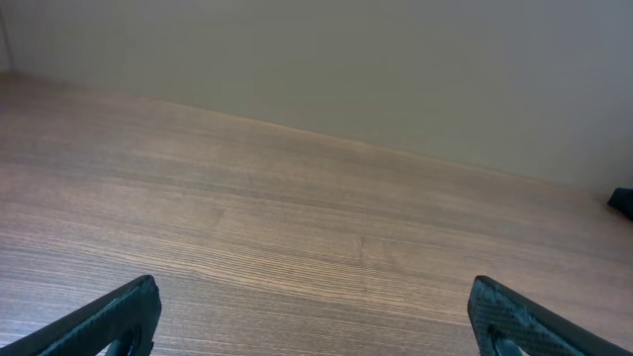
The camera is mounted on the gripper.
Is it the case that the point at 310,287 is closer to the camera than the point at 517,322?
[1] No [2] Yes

1

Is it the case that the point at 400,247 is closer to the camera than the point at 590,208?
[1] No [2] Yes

2

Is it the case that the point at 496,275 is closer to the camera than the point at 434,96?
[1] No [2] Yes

2

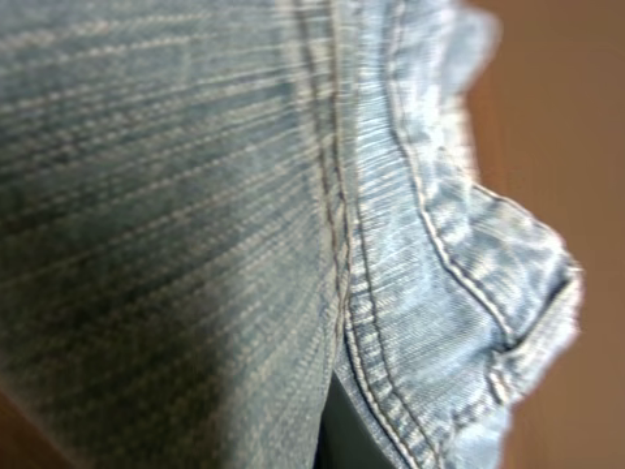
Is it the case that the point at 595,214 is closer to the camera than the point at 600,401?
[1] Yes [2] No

1

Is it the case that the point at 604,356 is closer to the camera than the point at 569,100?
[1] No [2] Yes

1

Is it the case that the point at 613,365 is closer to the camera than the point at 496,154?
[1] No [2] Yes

1

